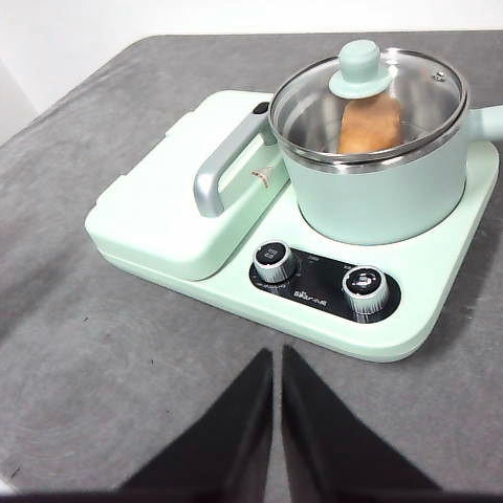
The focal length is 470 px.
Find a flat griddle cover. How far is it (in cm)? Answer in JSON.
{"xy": [167, 199], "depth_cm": 47.0}
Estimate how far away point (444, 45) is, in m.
0.699
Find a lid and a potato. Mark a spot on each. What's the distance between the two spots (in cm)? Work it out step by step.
Lid: at (371, 100), depth: about 37.2 cm
Potato: at (369, 126), depth: about 38.2 cm
Difference in the image plane: about 1.8 cm
Depth difference = 38.2 - 37.2 = 1.0 cm
Distance = sqrt(difference in the image plane^2 + depth difference^2) = sqrt(1.8^2 + 1.0^2) = 2.1 cm
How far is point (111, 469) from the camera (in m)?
0.388
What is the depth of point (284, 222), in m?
0.452
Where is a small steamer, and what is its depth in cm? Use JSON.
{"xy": [383, 177], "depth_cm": 34.8}
